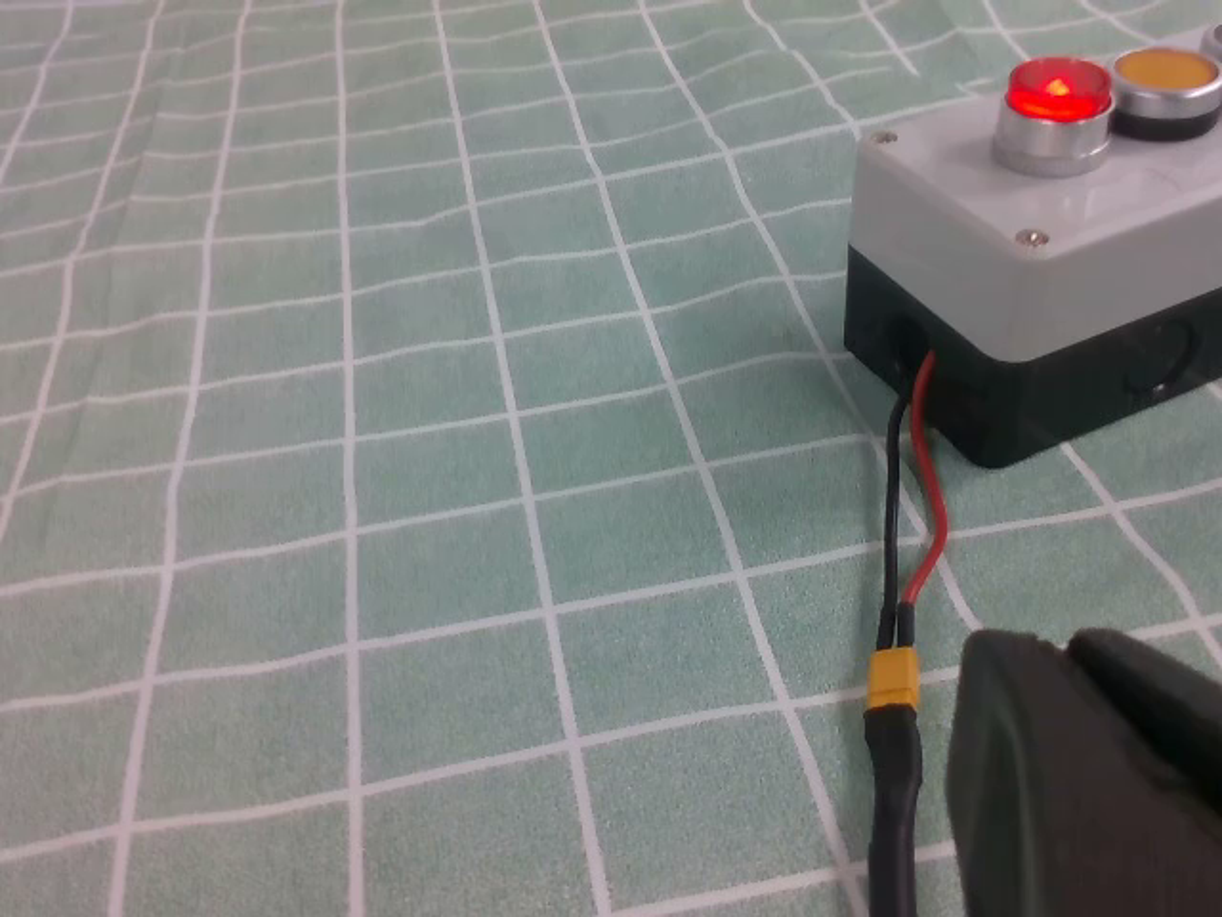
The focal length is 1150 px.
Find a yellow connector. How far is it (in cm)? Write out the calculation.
Pixel: (892, 682)
Edges: (867, 677), (919, 677)
Span in pixels = 919 - 867 = 52 px
Real span ≈ 1.1 cm
Distance from the camera = focal length · real span / span in pixels = 1150 · 1.1 / 52 = 24.3 cm
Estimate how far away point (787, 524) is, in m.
0.300
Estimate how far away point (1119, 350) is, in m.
0.297
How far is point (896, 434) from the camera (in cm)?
31.5
